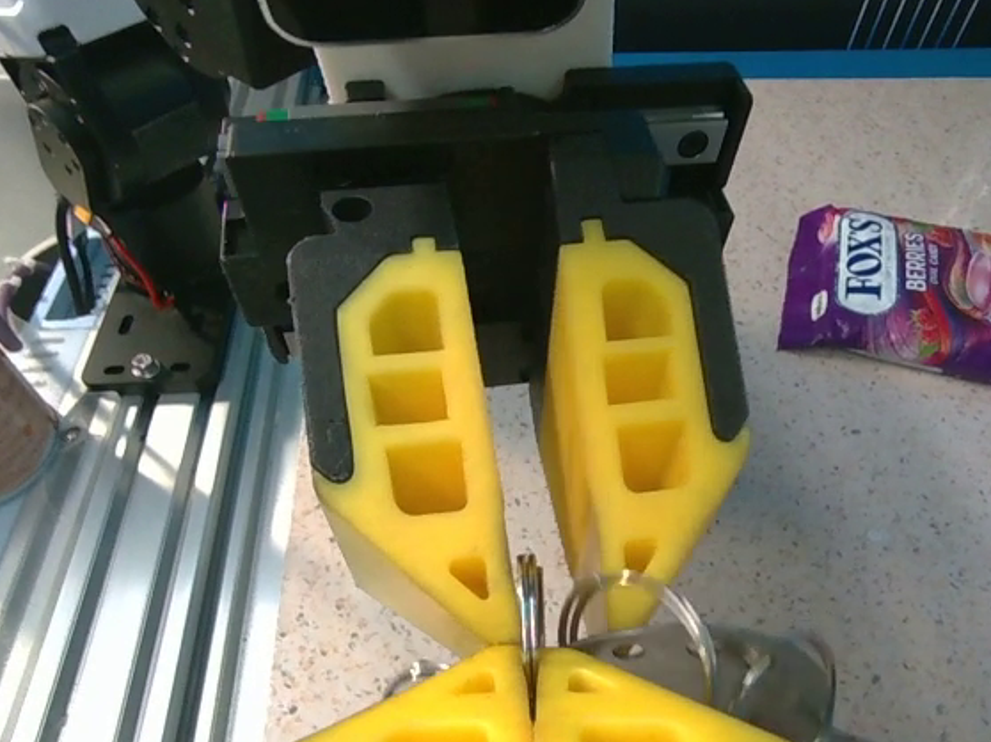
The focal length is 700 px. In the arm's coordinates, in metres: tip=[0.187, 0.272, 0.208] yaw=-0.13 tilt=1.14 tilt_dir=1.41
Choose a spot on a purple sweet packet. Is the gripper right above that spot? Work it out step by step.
Purple sweet packet: at (940, 306)
Where the gripper would land: below the picture
Error right in the picture ≈ 0.247 m
Error up in the picture ≈ 0.270 m
Picture right, in the arm's axes = (cos(yaw), sin(yaw)) = (cos(-0.13), sin(-0.13)) = (0.992, -0.130)
Picture up, in the arm's axes = (-sin(yaw), cos(yaw)) = (0.130, 0.992)
Move = error right × picture right + error up × picture up = 0.247 × (0.992, -0.130) + 0.270 × (0.130, 0.992) = (0.280, 0.236) m
New position = tip + move = (0.187, 0.272) + (0.280, 0.236) = (0.467, 0.508) m
Length of the move = √(0.280² + 0.236²) = 0.366 m
Lined up (within 0.02 m)? 0.366 ≥ 0.02, so no
